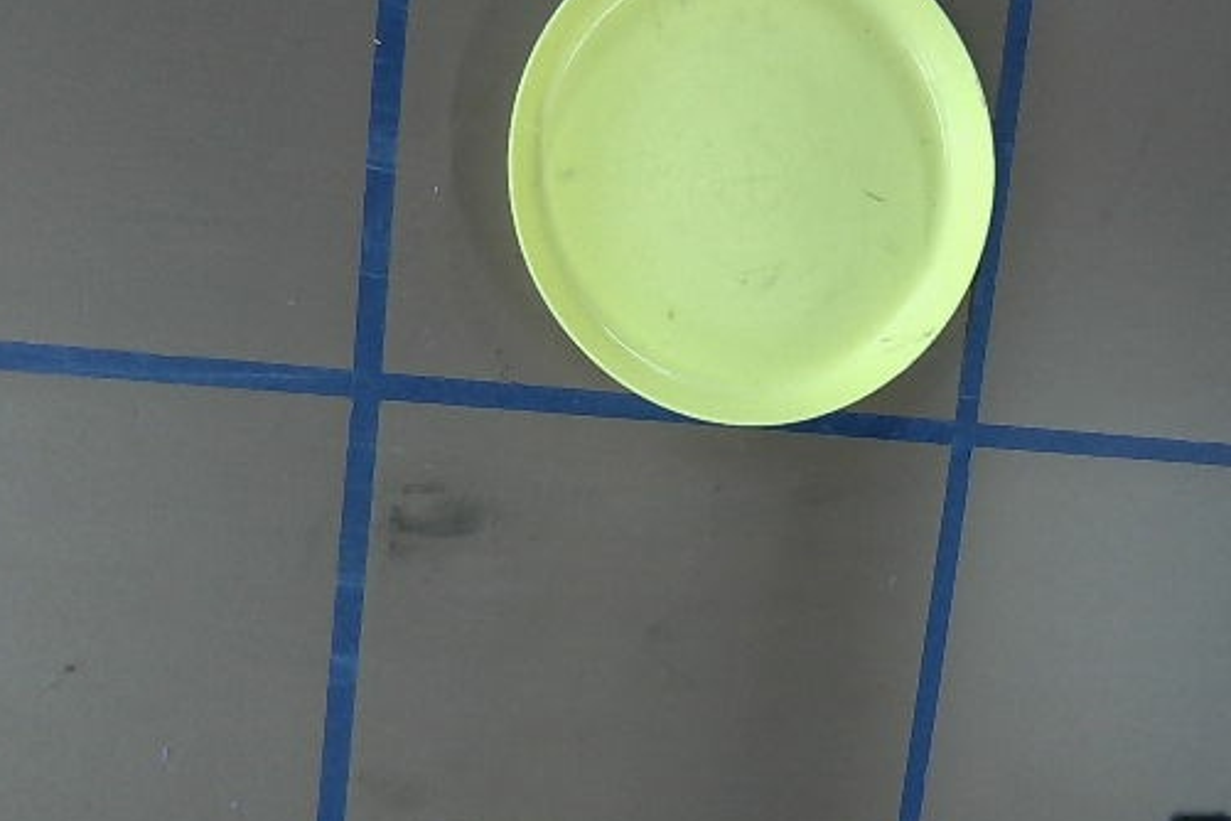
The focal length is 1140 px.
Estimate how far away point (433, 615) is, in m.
0.430
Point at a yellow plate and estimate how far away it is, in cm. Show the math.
Position in the image: (750, 163)
Edge pixels: (509, 168), (993, 168)
Apparent size = 993 - 509 = 484 px
Real size ≈ 18.5 cm
Distance from the camera = focal length · real size / apparent size = 1140 · 18.5 / 484 = 43.6 cm
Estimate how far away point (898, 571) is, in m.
0.474
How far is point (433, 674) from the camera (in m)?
0.433
